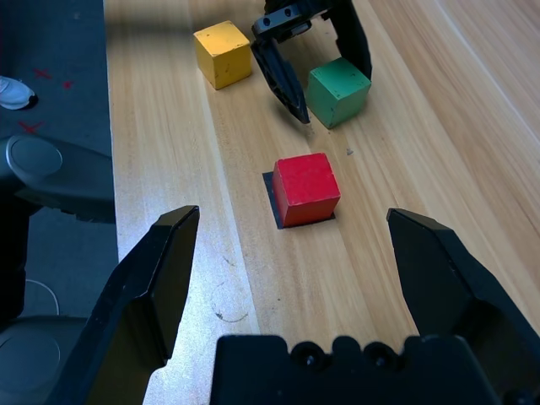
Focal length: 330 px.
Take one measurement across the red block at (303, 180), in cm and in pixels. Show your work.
True size ≈ 5.3 cm
Opposite edges: (297, 157), (314, 221)
Size in pixels = √((314 - 297)² + (221 - 157)²) = 66 px
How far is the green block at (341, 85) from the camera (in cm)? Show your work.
True size ≈ 5.5 cm
Opposite edges: (312, 112), (358, 70)
Size in pixels = √((358 - 312)² + (112 - 70)²) = 62 px
Distance from the camera = focal length × true size / size in pixels = 330 × 5.5 / 62 = 29.3 cm
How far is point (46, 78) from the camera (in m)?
1.26
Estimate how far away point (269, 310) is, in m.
0.23
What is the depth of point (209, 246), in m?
0.26
